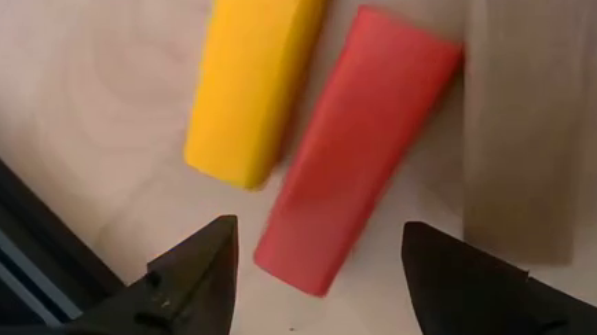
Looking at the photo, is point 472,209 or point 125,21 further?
point 125,21

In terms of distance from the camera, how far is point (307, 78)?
119 mm

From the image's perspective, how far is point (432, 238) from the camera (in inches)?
3.75

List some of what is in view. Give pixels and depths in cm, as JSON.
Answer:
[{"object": "tan block", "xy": [535, 80], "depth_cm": 9.5}, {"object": "yellow block", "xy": [257, 40], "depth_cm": 10.9}, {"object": "red block", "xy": [354, 151], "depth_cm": 10.8}]

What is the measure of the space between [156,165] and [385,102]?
0.081 m

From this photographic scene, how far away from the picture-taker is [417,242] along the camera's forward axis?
0.319ft

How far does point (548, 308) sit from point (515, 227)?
45 mm

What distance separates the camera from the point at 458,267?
8.1 cm

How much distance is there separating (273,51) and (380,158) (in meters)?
0.037

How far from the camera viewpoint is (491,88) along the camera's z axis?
9.8cm

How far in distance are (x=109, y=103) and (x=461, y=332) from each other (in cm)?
12.1

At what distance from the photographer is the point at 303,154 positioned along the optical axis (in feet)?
0.373

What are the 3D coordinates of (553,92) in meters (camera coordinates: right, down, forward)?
(0.054, -0.016, 0.095)

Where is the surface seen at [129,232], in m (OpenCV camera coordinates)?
(-0.061, 0.024, 0.159)

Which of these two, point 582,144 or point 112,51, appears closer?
point 582,144

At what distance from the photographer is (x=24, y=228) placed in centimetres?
15.8

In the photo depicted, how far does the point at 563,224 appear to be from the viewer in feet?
0.340

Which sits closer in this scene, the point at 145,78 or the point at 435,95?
the point at 435,95
